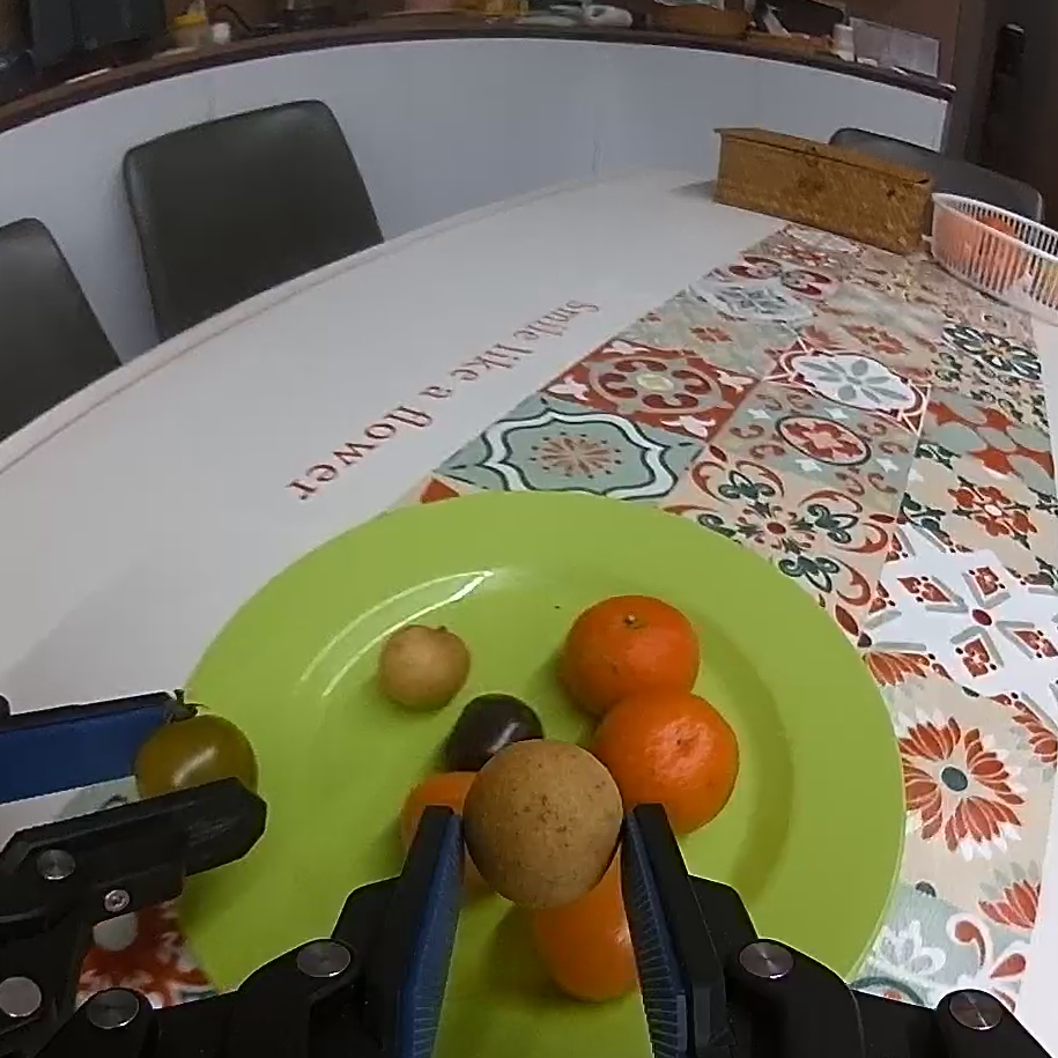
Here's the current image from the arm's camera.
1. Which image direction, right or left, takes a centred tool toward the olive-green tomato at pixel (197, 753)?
left
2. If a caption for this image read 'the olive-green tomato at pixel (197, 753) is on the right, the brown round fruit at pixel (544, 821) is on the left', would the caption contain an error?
yes
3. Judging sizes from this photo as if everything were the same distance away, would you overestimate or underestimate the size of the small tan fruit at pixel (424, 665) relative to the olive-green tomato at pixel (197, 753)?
underestimate
